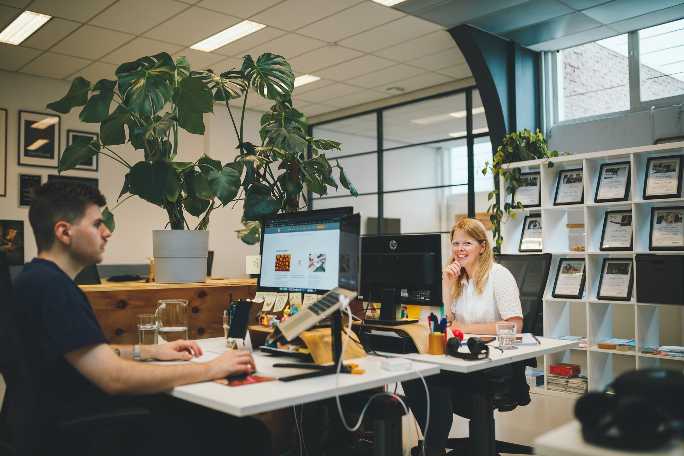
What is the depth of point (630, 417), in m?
0.88
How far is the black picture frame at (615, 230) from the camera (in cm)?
406.2
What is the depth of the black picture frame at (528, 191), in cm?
459.8
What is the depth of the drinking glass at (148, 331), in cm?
188.6
